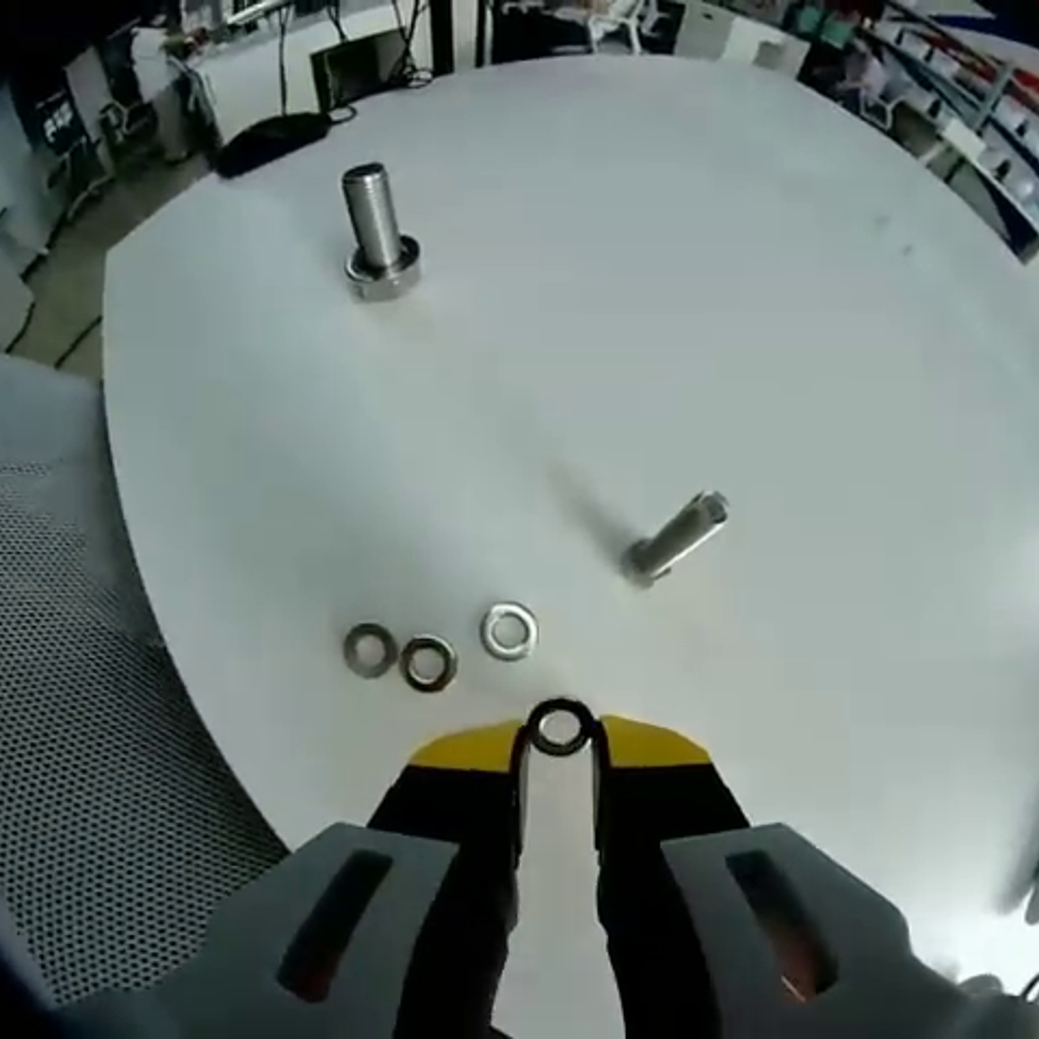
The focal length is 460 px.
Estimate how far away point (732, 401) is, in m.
0.18
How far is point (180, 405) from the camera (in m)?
0.17
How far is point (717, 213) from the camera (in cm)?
23.2
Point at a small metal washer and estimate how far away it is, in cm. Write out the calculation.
Position in the image: (507, 611)
Endpoints: (509, 602), (509, 661)
Apparent size = 661 - 602 = 59 px
Physical size ≈ 1.9 cm
Distance = focal length · physical size / apparent size = 460 · 1.9 / 59 = 14.8 cm
